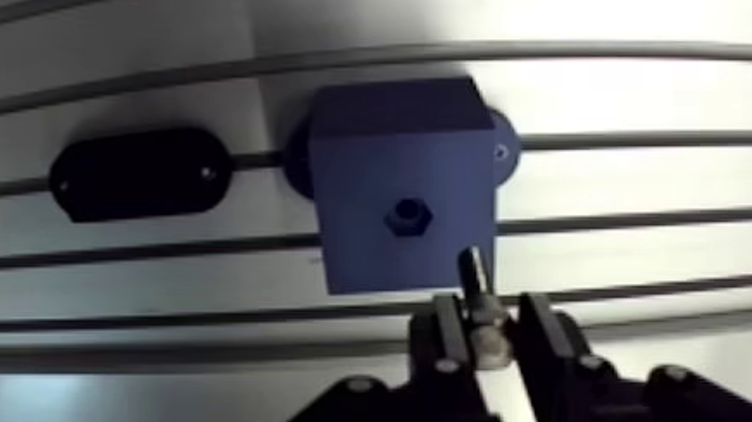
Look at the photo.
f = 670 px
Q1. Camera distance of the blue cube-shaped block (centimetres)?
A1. About 25.7 cm.

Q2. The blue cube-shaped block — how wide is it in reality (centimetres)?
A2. About 7.3 cm.

